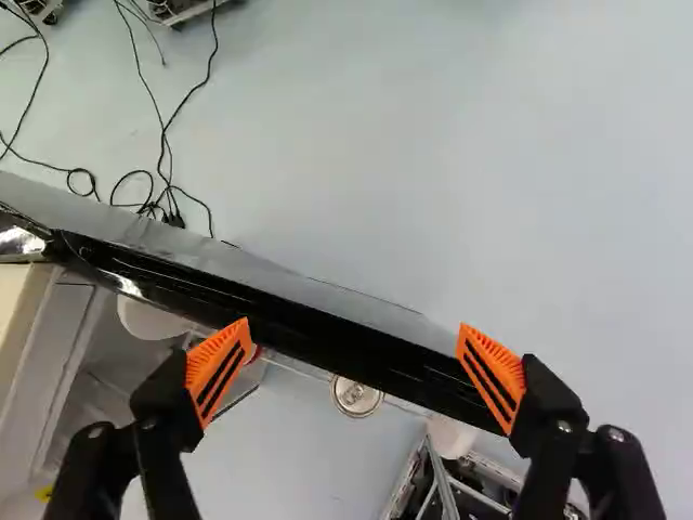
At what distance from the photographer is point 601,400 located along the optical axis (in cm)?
85.7

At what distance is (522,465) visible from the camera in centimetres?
84.2

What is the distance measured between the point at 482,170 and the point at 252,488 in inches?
58.88

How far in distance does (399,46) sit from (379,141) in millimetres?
444

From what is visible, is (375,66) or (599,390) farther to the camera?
(375,66)

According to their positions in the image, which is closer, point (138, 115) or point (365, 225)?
point (365, 225)

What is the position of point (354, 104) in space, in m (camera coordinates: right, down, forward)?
(-0.005, -0.710, 1.096)

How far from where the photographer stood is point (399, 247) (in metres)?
1.004

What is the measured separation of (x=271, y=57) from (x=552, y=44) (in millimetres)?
1204

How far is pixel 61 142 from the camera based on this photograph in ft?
4.321

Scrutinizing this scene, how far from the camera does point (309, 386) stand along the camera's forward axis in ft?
3.224

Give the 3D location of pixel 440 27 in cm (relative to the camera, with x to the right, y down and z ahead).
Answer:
(36.2, -104.4, 108.4)

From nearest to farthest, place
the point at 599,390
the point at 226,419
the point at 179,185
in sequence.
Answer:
the point at 599,390, the point at 226,419, the point at 179,185

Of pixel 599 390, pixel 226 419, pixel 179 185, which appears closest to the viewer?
pixel 599 390

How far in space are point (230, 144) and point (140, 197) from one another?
50.2cm

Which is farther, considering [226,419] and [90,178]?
[90,178]

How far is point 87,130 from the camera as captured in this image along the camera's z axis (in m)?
1.299

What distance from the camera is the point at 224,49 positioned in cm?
121.8

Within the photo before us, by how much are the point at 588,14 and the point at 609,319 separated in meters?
1.247

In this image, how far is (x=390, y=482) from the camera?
91.5 cm

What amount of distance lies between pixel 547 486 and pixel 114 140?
1880 millimetres

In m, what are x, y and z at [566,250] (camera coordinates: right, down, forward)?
(0.763, -0.076, 0.924)

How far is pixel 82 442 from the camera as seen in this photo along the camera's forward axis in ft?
0.308
